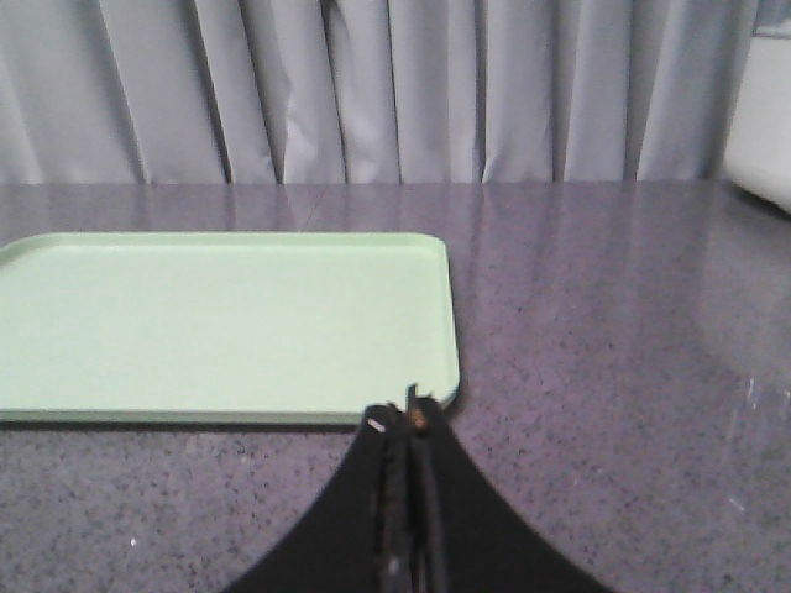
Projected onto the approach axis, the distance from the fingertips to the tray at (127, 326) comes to twenty-seven centimetres.
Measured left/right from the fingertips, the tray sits eighteen centimetres to the left.
